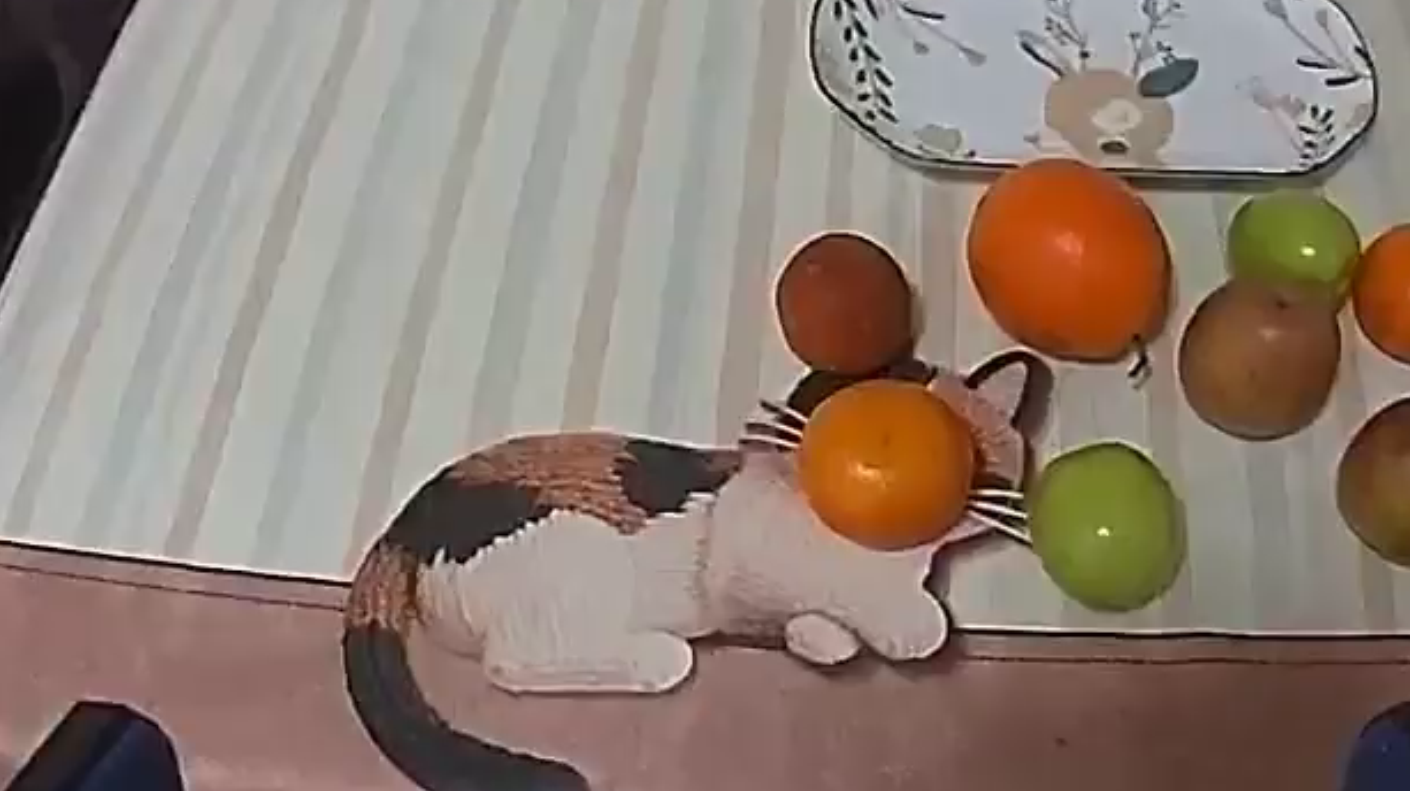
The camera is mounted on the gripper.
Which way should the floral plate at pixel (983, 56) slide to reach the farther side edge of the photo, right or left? left
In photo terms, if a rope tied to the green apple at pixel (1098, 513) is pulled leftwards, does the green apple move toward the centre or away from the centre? toward the centre
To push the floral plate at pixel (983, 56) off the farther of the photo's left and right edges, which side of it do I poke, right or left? right
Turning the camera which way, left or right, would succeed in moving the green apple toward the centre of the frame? right
